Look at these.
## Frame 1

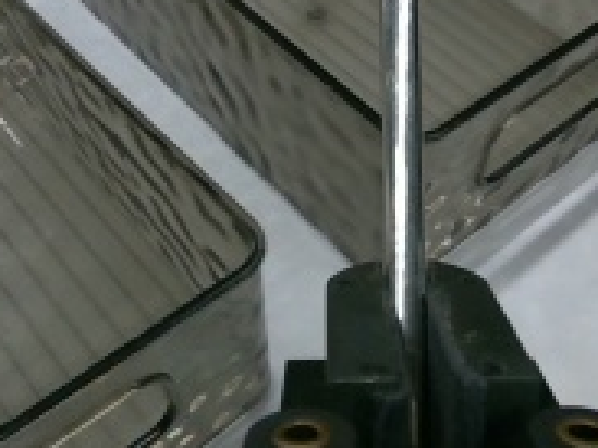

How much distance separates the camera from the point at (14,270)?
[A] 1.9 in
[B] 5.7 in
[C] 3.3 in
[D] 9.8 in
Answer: [D]
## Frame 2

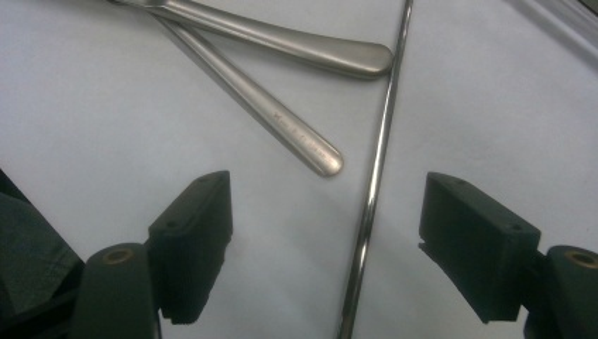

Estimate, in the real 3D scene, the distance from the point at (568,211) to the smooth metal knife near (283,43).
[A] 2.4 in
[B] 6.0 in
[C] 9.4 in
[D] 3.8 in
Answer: [B]
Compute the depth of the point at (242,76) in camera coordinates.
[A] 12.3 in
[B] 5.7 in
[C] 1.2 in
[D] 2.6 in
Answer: [B]
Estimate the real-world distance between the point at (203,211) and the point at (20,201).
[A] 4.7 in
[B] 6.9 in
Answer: [B]
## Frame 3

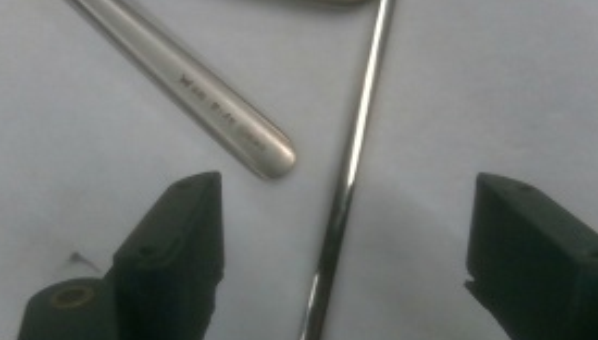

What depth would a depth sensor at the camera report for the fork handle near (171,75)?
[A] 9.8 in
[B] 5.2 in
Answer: [B]
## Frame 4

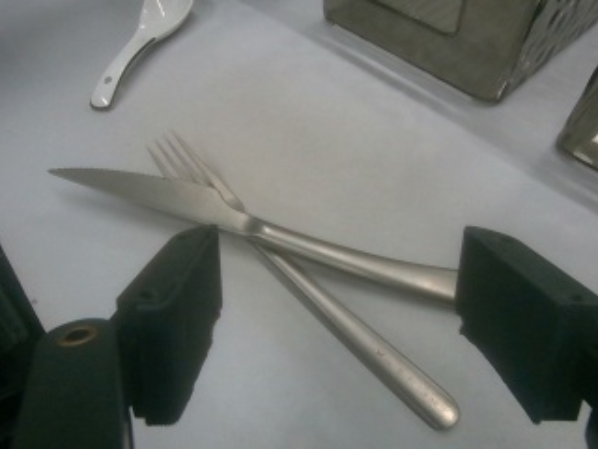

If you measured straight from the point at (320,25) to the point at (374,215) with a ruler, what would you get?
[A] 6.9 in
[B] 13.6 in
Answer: [A]
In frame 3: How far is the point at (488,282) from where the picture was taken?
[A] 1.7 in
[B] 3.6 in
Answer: [B]
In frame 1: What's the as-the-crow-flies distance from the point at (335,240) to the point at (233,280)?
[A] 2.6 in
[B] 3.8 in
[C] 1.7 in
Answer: [B]
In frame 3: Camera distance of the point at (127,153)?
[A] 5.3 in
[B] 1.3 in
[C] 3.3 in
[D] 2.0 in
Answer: [A]
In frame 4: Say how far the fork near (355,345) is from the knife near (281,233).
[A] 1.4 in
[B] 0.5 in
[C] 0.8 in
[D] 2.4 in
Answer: [D]
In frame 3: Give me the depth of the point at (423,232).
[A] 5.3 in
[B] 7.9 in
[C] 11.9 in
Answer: [A]
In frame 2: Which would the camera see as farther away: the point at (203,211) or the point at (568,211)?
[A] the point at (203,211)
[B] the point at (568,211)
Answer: [B]
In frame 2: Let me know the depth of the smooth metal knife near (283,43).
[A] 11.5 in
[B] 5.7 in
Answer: [B]
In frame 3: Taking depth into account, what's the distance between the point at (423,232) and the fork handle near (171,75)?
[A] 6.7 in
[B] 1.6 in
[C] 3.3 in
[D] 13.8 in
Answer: [C]
